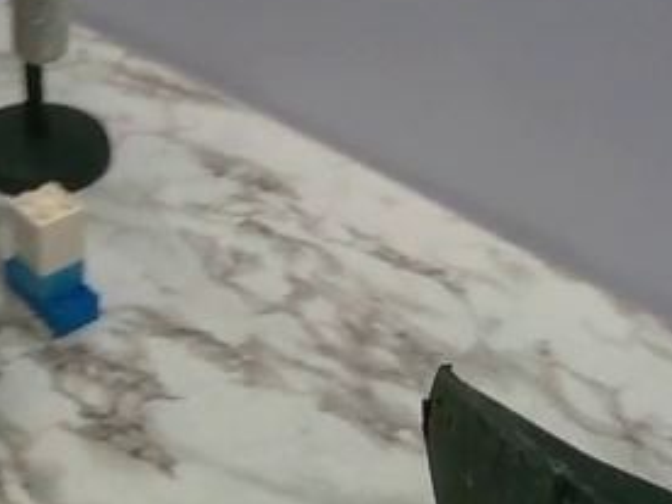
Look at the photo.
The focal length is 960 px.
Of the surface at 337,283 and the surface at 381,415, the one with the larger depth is the surface at 337,283.
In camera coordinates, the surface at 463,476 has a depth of 134 mm.
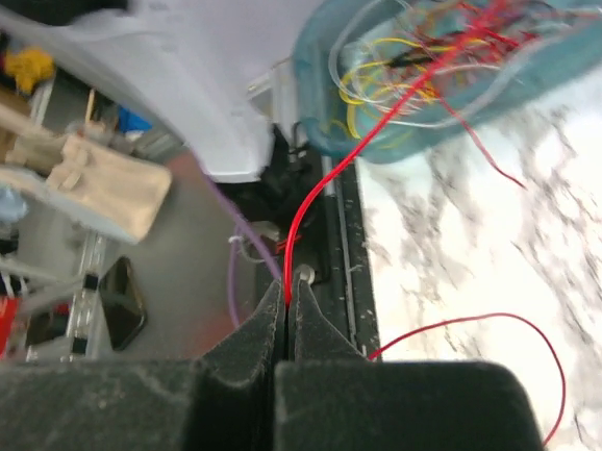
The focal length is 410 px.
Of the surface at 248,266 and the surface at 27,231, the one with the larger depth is the surface at 27,231.
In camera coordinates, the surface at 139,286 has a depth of 679 mm.
